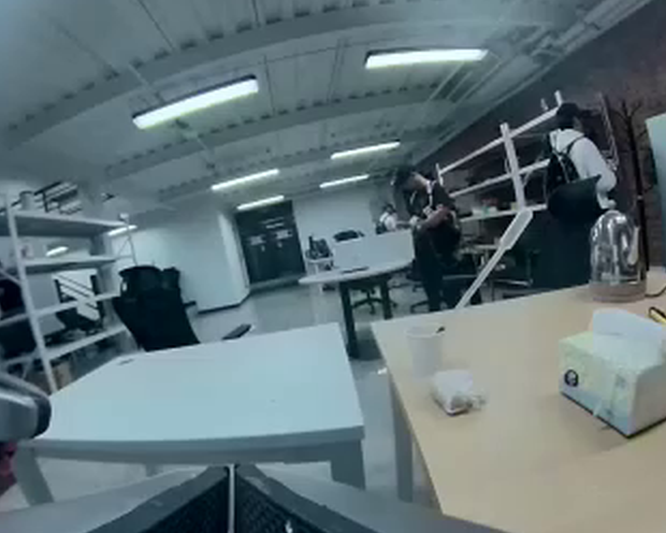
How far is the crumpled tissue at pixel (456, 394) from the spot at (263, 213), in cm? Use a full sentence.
The distance of the crumpled tissue at pixel (456, 394) from the spot at (263, 213) is about 546 cm.

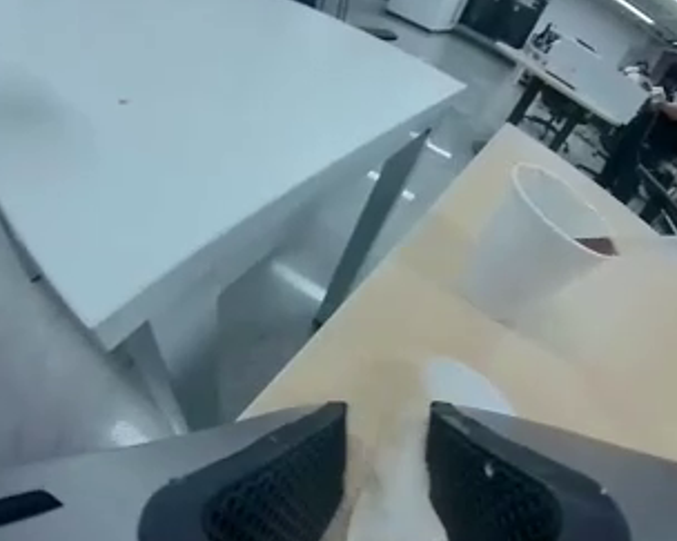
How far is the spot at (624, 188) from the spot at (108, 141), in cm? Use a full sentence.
The distance of the spot at (624, 188) from the spot at (108, 141) is about 274 cm.

